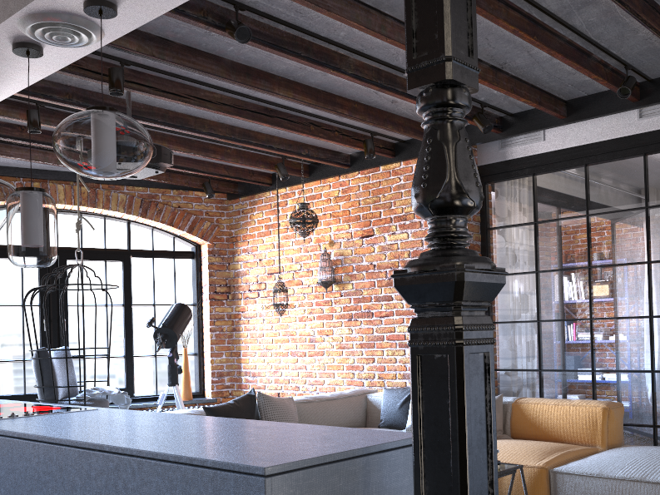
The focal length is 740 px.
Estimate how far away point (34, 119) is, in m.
4.817
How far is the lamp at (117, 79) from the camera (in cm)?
418.7
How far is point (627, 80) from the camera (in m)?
4.439
